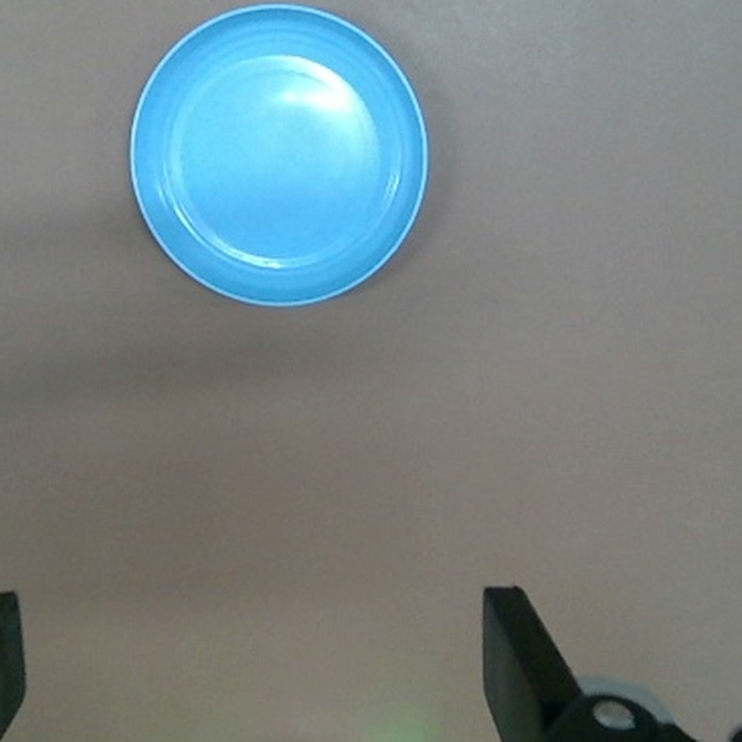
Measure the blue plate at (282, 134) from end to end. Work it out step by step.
True size ≈ 19.6 cm
Endpoints: (280, 5), (280, 304)
Size in pixels = 304 - 5 = 299 px
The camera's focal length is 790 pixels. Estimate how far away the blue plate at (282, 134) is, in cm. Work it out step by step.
Distance from the camera = focal length * true size / size in pixels = 790 * 19.6 / 299 = 51.8 cm
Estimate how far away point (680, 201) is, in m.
0.534
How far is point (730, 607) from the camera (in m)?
0.618
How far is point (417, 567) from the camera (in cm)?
62.1
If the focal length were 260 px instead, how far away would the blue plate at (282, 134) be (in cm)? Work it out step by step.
Distance from the camera = focal length * true size / size in pixels = 260 * 19.6 / 299 = 17.0 cm
